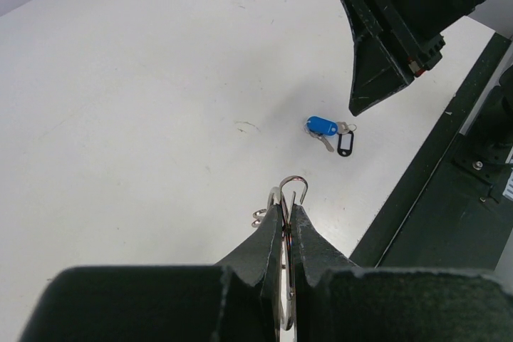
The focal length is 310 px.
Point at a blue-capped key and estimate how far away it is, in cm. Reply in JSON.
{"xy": [319, 125], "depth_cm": 46.8}
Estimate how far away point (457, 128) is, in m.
0.51
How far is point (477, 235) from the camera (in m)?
0.43
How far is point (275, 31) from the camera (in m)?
0.56
